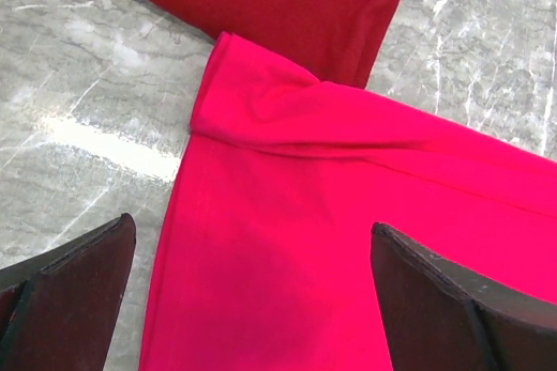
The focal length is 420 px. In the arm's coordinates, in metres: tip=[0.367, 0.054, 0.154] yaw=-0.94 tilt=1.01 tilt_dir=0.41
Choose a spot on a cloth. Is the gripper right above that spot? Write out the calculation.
Cloth: at (266, 342)
Going straight down, the gripper lands at: (193, 223)
Offset right in the picture: about 0.053 m
Offset up in the picture: about -0.083 m
Picture right, in the arm's axes = (cos(yaw), sin(yaw)) = (cos(-0.94), sin(-0.94)) = (0.590, -0.808)
Picture up, in the arm's axes = (-sin(yaw), cos(yaw)) = (0.808, 0.590)
Move = offset right * picture right + offset up * picture up = 0.053 * (0.590, -0.808) + (-0.083) * (0.808, 0.590) = (-0.036, -0.092) m
Target = tip + move = (0.367, 0.054) + (-0.036, -0.092) = (0.331, -0.038) m
Distance to move = sqrt((-0.036)^2 + (-0.092)^2) = 0.099 m
Lined up (within 0.02 m)? 0.099 >= 0.02, so no
